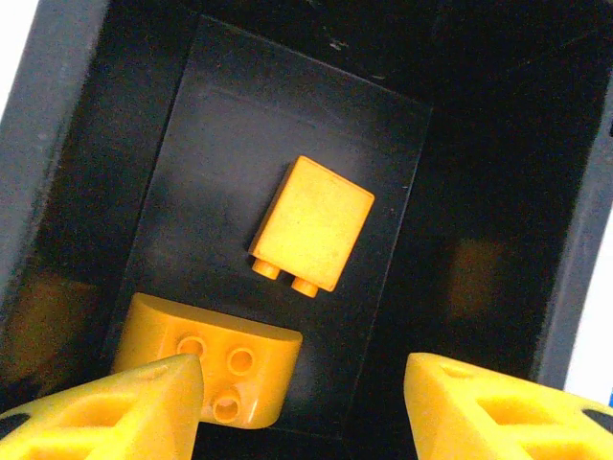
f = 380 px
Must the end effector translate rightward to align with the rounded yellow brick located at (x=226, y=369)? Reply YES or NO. NO
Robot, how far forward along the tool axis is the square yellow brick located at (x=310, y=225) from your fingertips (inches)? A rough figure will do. Around 2 inches to go.
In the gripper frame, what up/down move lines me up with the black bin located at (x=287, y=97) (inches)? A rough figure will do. Move the gripper 2 inches up.
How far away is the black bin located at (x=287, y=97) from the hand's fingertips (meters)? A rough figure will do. It measures 0.10 meters.
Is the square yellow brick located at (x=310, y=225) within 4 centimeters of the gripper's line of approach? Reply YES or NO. YES
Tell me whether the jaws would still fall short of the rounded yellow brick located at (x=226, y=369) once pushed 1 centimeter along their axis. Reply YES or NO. YES
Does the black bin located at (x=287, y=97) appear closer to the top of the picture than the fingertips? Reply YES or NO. YES.
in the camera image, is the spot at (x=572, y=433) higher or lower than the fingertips In the camera image, the spot at (x=572, y=433) appears lower than the fingertips.
